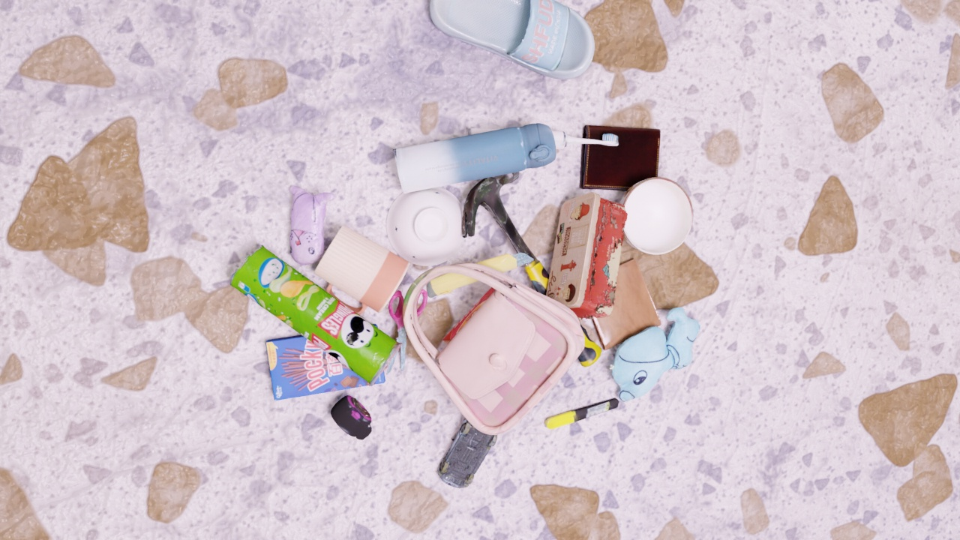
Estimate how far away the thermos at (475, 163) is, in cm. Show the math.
Edges: (397, 172), (555, 141)
Real size across the view ≈ 22.4 cm
Apparent size = √((555 - 397)² + (172 - 141)²) = 161 px
Focal length ≈ 690 px
Depth = focal length · real size / apparent size = 690 · 22.4 / 161 = 96.0 cm
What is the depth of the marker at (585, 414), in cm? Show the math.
Edges: (544, 424), (619, 402)
Real size across the view ≈ 12.0 cm
Apparent size = √((619 - 544)² + (424 - 402)²) = 78 px
Depth = focal length · real size / apparent size = 690 · 12.0 / 78 = 106.2 cm
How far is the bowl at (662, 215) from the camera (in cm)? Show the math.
Edges: (658, 176), (658, 255)
Real size across the view ≈ 11.8 cm
Apparent size = 255 - 176 = 79 px
Depth = focal length · real size / apparent size = 690 · 11.8 / 79 = 103.1 cm
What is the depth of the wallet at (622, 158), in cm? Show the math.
Edges: (581, 157), (658, 157)
Real size across the view ≈ 11.8 cm
Apparent size = 658 - 581 = 77 px
Depth = focal length · real size / apparent size = 690 · 11.8 / 77 = 105.7 cm
